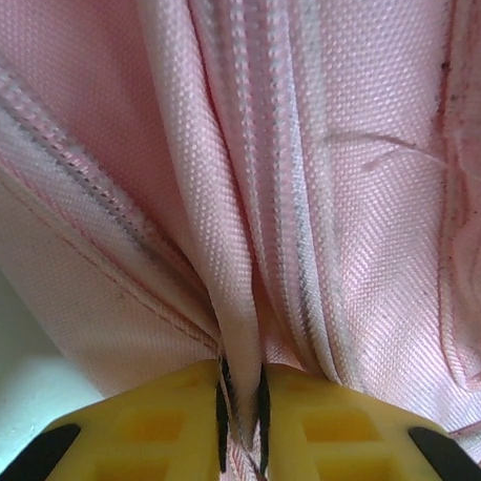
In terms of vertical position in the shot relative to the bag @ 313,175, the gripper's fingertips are further down.
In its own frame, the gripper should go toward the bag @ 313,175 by 1 cm to the right and 5 cm up.
